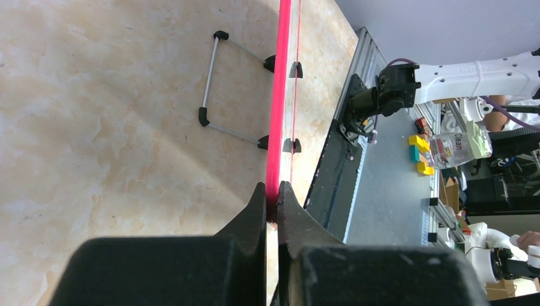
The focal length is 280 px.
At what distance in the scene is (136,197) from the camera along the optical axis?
0.294 meters

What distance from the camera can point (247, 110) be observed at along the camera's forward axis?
16.93 inches

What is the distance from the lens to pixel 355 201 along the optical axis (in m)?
0.587

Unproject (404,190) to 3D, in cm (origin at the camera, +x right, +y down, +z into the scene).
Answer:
(36.6, 10.6, 77.5)

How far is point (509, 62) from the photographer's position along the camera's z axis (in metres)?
0.483

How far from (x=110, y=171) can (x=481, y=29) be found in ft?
2.982

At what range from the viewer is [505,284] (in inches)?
35.63

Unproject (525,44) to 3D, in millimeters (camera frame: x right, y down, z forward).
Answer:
(662, -287, 720)

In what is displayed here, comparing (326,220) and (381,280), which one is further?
(326,220)

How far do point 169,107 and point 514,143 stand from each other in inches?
156.85

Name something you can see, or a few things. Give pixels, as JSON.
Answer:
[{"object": "clear bottle", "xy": [460, 143]}, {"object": "thin grey wire stand", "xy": [209, 77]}, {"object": "small black clips", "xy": [294, 69]}]

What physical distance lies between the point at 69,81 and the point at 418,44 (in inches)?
33.81

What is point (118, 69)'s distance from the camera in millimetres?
307

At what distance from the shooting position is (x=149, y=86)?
32.8cm

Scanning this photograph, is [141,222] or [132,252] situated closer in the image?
[132,252]

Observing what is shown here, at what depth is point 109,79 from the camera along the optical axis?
0.298m

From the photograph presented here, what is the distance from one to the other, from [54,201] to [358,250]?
30.0cm

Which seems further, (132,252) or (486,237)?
(486,237)
